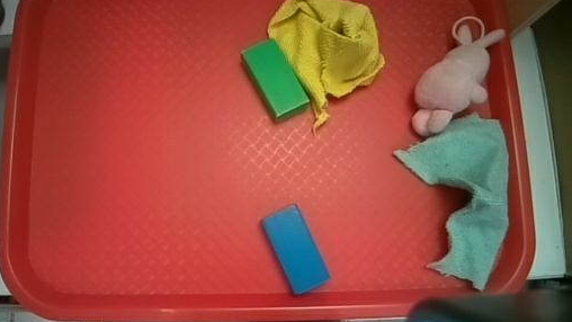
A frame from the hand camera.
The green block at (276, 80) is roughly 3 centimeters across.
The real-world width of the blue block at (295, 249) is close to 3 centimeters.
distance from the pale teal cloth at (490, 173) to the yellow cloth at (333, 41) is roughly 15 centimeters
